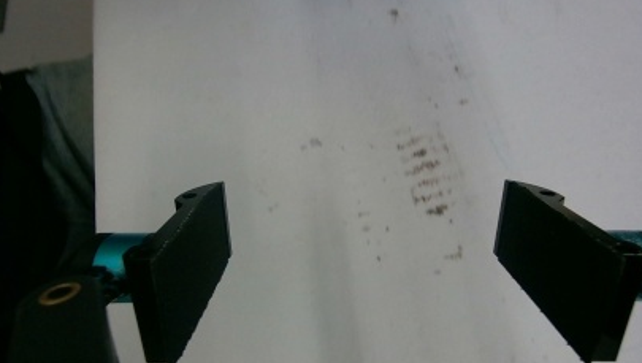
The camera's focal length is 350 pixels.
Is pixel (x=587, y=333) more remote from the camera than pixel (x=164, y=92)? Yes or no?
no
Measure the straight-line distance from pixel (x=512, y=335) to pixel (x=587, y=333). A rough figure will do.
roughly 19 cm
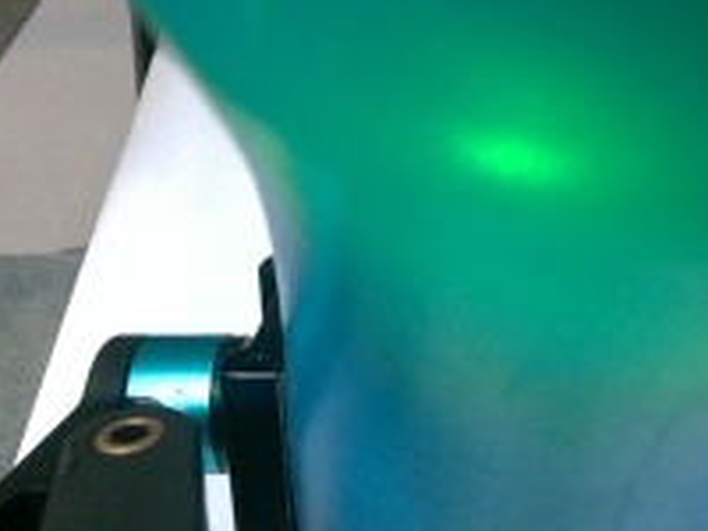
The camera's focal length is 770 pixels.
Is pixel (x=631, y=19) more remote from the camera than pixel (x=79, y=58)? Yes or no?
no
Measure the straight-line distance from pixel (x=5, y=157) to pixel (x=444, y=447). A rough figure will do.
roughly 136 cm
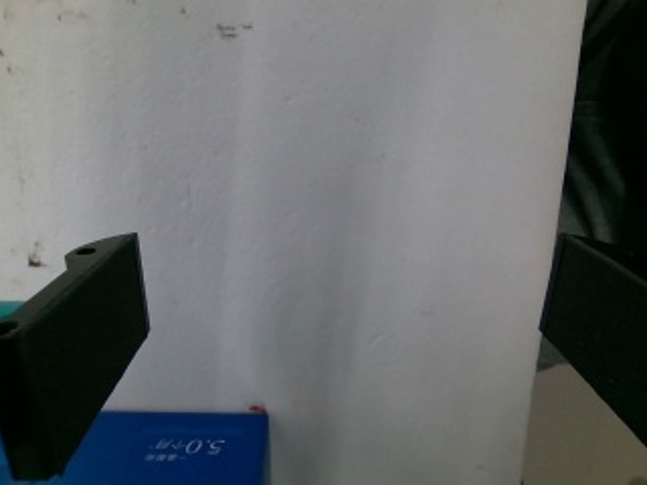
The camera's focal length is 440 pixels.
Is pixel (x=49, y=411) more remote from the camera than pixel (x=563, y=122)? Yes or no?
no
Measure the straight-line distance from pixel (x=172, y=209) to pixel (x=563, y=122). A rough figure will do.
roughly 19 cm
